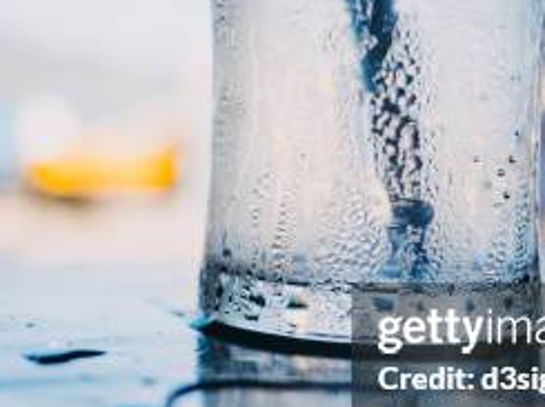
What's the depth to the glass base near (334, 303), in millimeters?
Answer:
Approximately 278 mm.
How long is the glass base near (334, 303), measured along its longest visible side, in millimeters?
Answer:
Approximately 62 mm.
